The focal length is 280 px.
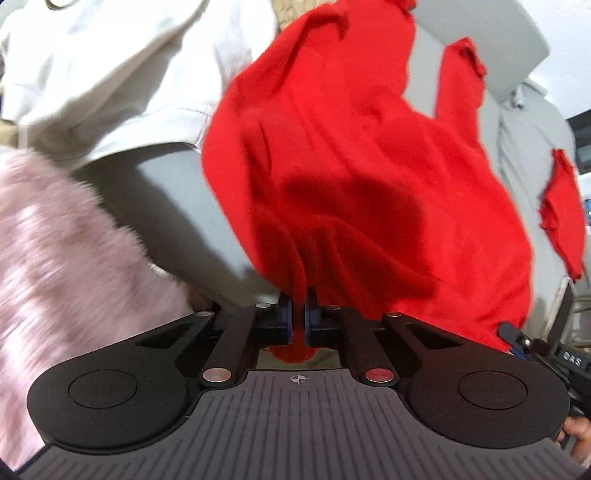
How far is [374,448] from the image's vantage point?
0.039 meters

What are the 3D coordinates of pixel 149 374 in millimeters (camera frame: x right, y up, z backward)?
(-39, -36, -56)

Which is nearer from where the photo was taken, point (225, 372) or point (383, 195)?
point (225, 372)

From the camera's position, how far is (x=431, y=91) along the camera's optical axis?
0.398 metres

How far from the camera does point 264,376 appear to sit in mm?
62

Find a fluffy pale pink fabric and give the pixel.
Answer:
[55, 258]

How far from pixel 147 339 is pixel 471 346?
0.101m

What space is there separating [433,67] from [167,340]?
1.937ft

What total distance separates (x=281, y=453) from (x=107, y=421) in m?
0.038

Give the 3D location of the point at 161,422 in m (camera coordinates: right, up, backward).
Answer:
(-0.029, -0.039, -0.042)

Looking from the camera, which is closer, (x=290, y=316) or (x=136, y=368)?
(x=136, y=368)

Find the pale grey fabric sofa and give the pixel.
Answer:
(170, 206)

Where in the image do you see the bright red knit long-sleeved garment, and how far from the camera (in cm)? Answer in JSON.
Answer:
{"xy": [351, 165], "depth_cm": 21.2}

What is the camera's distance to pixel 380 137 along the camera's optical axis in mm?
245

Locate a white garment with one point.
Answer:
(111, 73)

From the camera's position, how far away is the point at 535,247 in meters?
0.397

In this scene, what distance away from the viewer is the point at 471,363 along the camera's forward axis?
0.199ft

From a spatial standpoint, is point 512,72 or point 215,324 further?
point 512,72

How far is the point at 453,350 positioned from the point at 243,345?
62 mm

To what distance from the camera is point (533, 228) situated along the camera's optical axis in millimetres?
408

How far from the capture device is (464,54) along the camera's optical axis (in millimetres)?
464
